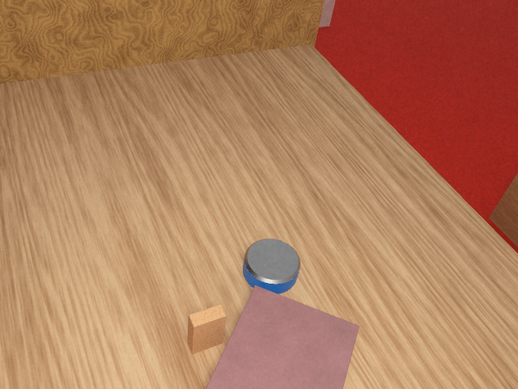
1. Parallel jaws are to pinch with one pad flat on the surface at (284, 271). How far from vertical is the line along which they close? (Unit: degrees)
0
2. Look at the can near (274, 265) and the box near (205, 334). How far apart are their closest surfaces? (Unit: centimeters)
8.8
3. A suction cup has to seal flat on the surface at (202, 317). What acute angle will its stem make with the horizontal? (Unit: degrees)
90
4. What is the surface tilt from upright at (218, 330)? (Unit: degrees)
0
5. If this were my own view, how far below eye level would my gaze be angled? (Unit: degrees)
44
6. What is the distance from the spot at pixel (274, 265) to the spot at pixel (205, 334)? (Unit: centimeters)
15.5
